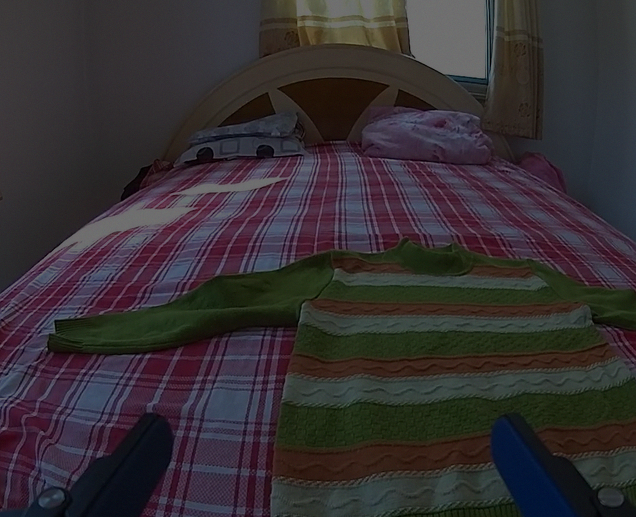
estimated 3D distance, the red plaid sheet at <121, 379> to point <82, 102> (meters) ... 2.11
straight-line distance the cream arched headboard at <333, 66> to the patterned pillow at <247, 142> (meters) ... 0.62
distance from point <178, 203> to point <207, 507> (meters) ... 0.95
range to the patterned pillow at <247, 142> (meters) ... 1.67
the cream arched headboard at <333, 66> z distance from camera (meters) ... 1.80
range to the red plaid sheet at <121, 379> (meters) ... 0.39
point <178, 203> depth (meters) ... 1.07
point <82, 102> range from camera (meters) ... 1.79
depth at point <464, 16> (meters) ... 1.75
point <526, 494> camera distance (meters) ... 0.07
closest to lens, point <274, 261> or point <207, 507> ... point <207, 507>
